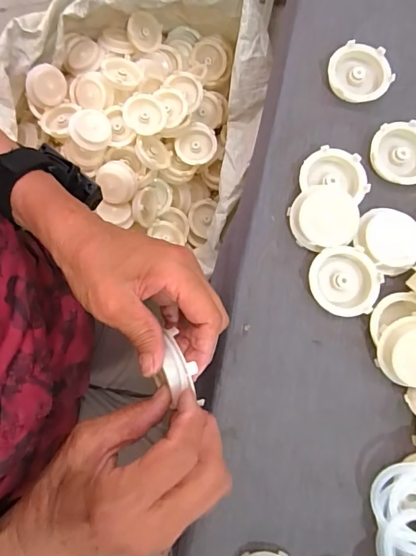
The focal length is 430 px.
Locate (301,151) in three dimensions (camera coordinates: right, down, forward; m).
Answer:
(0.085, -0.125, 0.401)

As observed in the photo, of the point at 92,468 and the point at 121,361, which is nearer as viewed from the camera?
the point at 92,468

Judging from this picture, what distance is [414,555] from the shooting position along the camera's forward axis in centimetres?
36.7

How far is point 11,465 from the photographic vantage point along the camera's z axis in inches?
11.02

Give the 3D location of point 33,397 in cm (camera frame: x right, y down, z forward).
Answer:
(-11.5, 7.3, 28.2)

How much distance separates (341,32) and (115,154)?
316mm

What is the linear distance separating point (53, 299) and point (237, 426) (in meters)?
0.191

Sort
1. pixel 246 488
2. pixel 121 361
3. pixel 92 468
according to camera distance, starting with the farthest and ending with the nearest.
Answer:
1. pixel 121 361
2. pixel 246 488
3. pixel 92 468

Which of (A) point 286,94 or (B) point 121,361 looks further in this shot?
(B) point 121,361

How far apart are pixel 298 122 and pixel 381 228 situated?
12.5 centimetres

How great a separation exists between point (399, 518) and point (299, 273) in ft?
0.634

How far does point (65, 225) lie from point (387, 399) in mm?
298

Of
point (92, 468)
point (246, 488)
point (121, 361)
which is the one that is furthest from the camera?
point (121, 361)

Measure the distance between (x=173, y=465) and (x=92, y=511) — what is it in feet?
0.160

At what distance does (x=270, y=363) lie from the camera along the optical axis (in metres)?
0.385

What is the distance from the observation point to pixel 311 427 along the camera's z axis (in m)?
0.383

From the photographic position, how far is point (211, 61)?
615mm

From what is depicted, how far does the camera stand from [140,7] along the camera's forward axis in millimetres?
544

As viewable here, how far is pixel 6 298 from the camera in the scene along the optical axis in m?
0.275

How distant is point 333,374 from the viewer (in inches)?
15.29

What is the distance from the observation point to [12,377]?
274 millimetres

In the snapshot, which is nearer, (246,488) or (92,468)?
(92,468)

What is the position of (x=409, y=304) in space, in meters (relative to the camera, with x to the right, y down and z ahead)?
(0.169, 0.015, 0.393)
